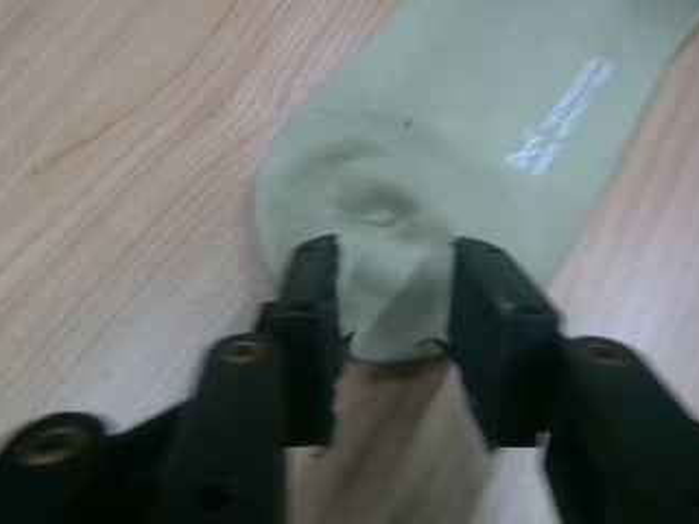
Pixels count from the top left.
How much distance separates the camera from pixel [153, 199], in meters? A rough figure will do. 0.13 m.
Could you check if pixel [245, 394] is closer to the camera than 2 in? No.
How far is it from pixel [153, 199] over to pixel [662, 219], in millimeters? 135 mm.
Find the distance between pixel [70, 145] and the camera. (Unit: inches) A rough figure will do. 5 in.
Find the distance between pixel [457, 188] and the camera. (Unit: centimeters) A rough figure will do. 12 cm.
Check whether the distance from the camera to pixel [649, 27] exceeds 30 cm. No.
